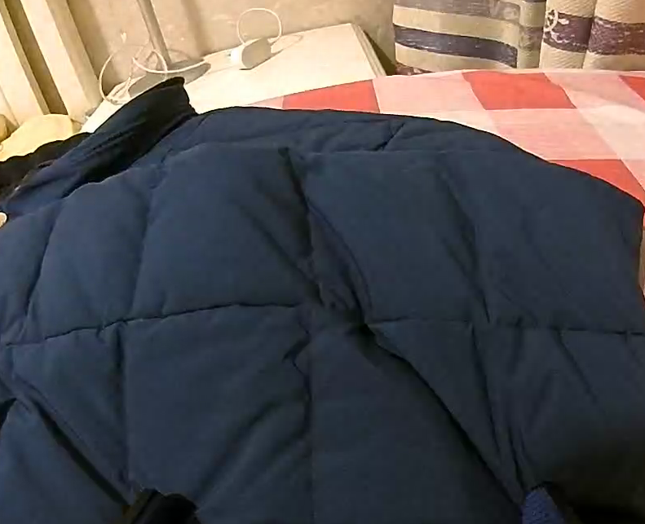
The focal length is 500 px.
How far is point <127, 207> from me, looking through this camera?
a) 7.2 inches b) 3.3 inches c) 1.5 inches
a) 7.2 inches
What distance is point <371, 392> from the camera at?
a) 7.2 inches b) 4.8 inches c) 3.1 inches d) 2.0 inches
b) 4.8 inches
What's the difference between how far point <64, 40> is and how far point <56, 371> is from the camera?
a) 54.4 inches b) 105.9 inches c) 27.9 inches d) 206.1 inches
c) 27.9 inches
What distance is point <9, 461> from the camera at?
a) 2.4 inches b) 4.8 inches c) 9.8 inches
b) 4.8 inches
Which is closer to where the photo was taken from, point <457, 288> or point <342, 517>?
a) point <457, 288> b) point <342, 517>
b) point <342, 517>
distance point <56, 371> and point <9, 461>
a) 2.0 inches b) 1.3 inches
b) 1.3 inches
